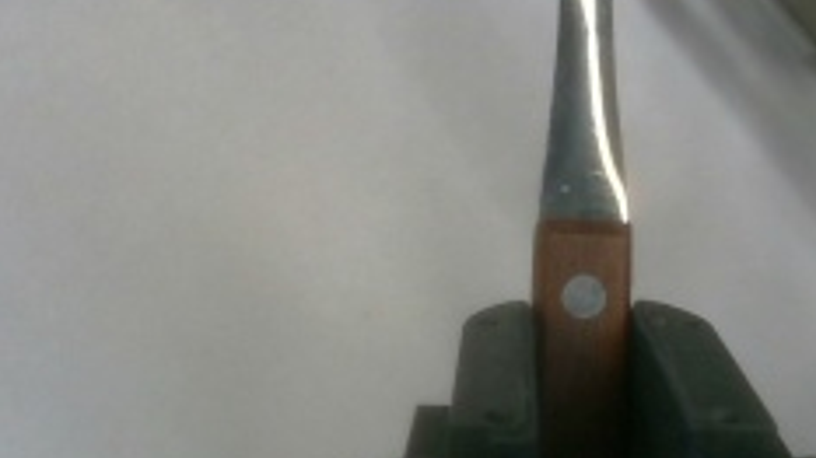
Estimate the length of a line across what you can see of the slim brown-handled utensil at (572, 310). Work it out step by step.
True size ≈ 1.0 cm
Edges: (537, 310), (628, 311)
Apparent size = sqrt((628 - 537)^2 + (311 - 310)^2) = 91 px
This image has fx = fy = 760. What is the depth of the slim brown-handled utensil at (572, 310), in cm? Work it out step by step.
Distance = focal length * true size / apparent size = 760 * 1.0 / 91 = 8.4 cm
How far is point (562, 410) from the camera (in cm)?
8.7
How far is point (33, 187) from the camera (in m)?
0.181
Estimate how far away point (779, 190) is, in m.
0.170
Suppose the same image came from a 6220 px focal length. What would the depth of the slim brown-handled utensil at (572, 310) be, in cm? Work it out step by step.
Distance = focal length * true size / apparent size = 6220 * 1.0 / 91 = 68.4 cm
